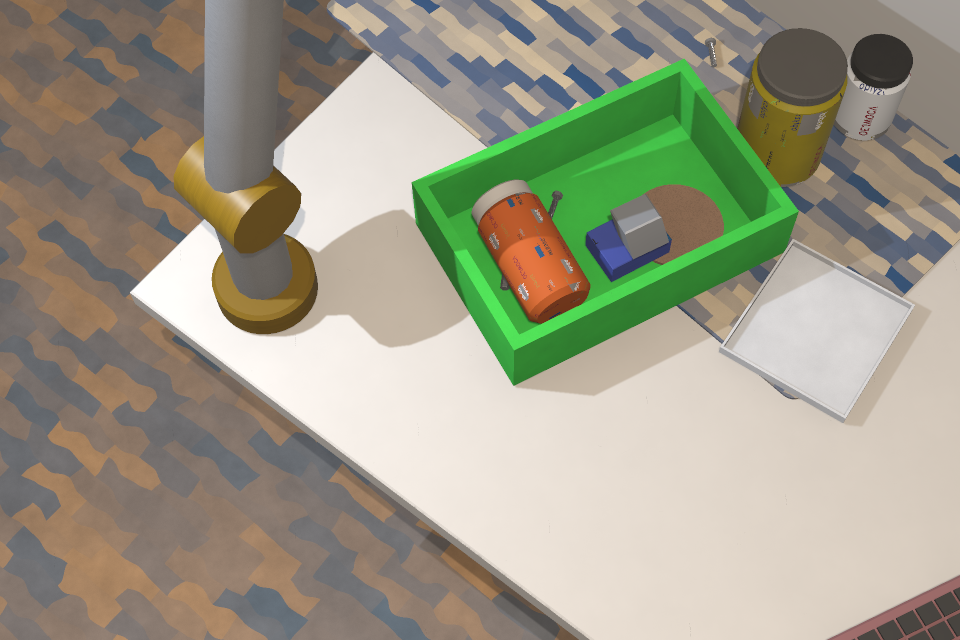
**Question:** which one is more distant point x=6, y=312 or the tray near x=817, y=330
**Answer:** Point x=6, y=312

**Question:** What's the z-distance of the block near x=639, y=226 from the camera? In feet, please. Round it. Spell it out.
**Answer:** Four feet

**Question:** the camera and the jar near x=530, y=251 less than 9.5 feet apart?
**Answer:** Yes

**Question:** Range to point x=215, y=382? In feet, please. Round it. Spell it out.
**Answer:** Eight feet

**Question:** Less than 8.9 feet between the lens and point x=751, y=407?
**Answer:** Yes

**Question:** Along the viewing direction, how far away is point x=808, y=218? In feet, please. Round it. Spell it out.
**Answer:** Five feet

**Question:** How far is point x=540, y=215 from point x=6, y=312? In feet, please. Round it. Spell it out.
**Answer:** Five feet

